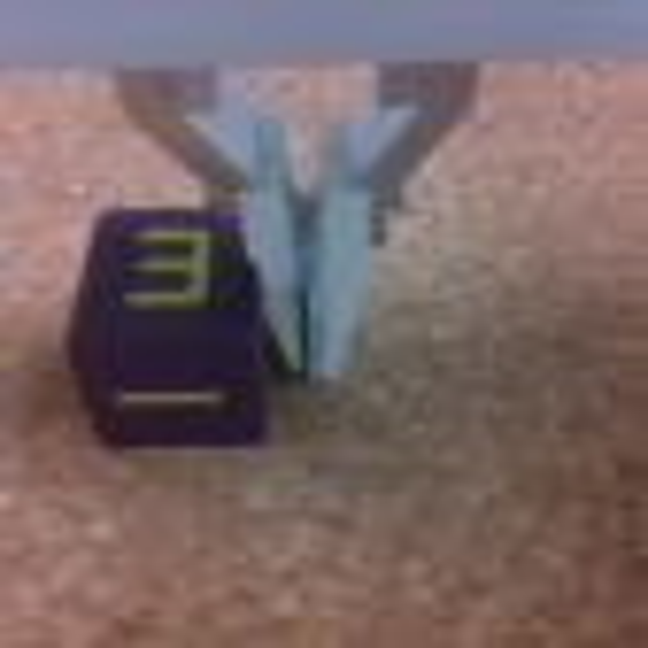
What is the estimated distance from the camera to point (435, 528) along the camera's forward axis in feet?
0.517

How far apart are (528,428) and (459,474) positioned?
0.020m

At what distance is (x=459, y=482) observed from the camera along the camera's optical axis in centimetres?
16.4

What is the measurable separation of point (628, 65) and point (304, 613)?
0.693 ft

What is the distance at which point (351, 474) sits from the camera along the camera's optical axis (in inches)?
6.50

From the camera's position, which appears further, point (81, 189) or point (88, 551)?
point (81, 189)

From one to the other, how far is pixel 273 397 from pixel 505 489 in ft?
0.172

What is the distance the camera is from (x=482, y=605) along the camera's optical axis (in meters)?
0.148

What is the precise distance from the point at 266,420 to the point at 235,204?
0.163ft

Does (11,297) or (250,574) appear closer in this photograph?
(250,574)

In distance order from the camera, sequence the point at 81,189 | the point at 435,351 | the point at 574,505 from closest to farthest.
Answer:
the point at 574,505, the point at 435,351, the point at 81,189

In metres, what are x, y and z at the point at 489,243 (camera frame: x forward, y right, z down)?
(0.211, 0.041, -0.021)

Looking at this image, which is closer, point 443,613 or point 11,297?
point 443,613

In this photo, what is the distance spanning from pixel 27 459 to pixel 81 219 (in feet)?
0.243

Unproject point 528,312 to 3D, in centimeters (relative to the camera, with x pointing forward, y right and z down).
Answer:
(19.5, 4.7, -0.3)

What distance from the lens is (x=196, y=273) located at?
16.3 cm

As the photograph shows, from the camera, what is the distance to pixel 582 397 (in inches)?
7.05

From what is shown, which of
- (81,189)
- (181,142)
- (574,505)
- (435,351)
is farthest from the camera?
(81,189)

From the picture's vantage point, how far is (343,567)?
0.152m

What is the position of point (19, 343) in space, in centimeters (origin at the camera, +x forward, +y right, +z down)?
(18.7, -7.1, 0.4)

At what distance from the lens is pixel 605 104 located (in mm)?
255

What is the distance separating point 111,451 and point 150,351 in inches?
0.99

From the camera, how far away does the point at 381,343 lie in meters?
0.188
